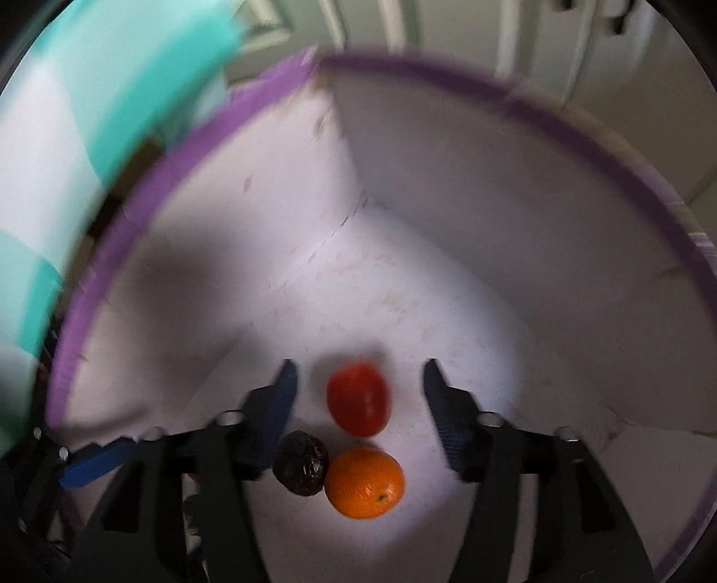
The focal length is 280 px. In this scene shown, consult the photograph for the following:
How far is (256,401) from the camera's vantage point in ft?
0.271

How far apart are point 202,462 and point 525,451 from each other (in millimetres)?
85

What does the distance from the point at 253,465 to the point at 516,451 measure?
0.068 m

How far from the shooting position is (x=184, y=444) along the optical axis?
0.193 feet

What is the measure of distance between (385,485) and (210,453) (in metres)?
0.078

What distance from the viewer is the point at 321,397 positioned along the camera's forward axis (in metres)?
0.152

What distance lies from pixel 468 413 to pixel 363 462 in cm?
5.6

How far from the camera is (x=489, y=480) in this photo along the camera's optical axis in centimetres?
4.9

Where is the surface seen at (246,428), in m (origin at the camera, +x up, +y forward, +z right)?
(-0.038, 0.070, -0.034)

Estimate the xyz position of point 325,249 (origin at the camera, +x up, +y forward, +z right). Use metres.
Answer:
(0.032, 0.177, -0.023)

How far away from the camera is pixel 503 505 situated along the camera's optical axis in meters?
0.041

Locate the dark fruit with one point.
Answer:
[300, 464]

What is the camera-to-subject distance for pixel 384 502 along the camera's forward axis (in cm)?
9.8

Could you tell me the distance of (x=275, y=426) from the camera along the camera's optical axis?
0.082 m

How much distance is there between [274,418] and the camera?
0.268 ft
